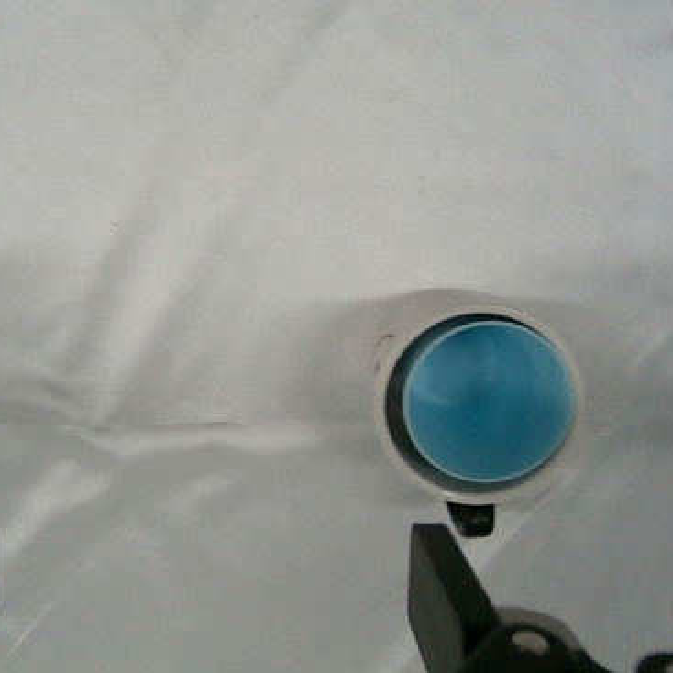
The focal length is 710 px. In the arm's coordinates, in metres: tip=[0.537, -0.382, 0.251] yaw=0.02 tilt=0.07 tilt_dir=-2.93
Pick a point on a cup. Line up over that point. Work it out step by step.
Cup: pixel (490, 400)
Spot straight below the gripper: (261, 349)
Gap right in the image: about 0.108 m
Gap up in the image: about -0.007 m
Image right, in the arm's axes = (cos(yaw), sin(yaw)) = (cos(0.02), sin(0.02)) = (1.000, 0.020)
Image up, in the arm's axes = (-sin(yaw), cos(yaw)) = (-0.020, 1.000)
Move = gap right * image right + gap up * image up = 0.108 * (1.000, 0.020) + (-0.007) * (-0.020, 1.000) = (0.108, -0.005) m
New position = tip + move = (0.537, -0.382) + (0.108, -0.005) = (0.645, -0.387) m
Length of the move = sqrt(0.108^2 + (-0.005)^2) = 0.108 m
Lined up already (within 0.02 m)? 0.108 >= 0.02, so no
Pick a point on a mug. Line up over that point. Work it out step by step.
Mug: pixel (475, 312)
Spot straight below the gripper: (261, 349)
Gap right in the image: about 0.102 m
Gap up in the image: about 0.033 m
Image right, in the arm's axes = (cos(yaw), sin(yaw)) = (cos(0.02), sin(0.02)) = (1.000, 0.020)
Image up, in the arm's axes = (-sin(yaw), cos(yaw)) = (-0.020, 1.000)
Move = gap right * image right + gap up * image up = 0.102 * (1.000, 0.020) + 0.033 * (-0.020, 1.000) = (0.101, 0.035) m
New position = tip + move = (0.537, -0.382) + (0.101, 0.035) = (0.638, -0.347) m
Length of the move = sqrt(0.101^2 + 0.035^2) = 0.107 m
Lined up already (within 0.02 m)? 0.107 >= 0.02, so no
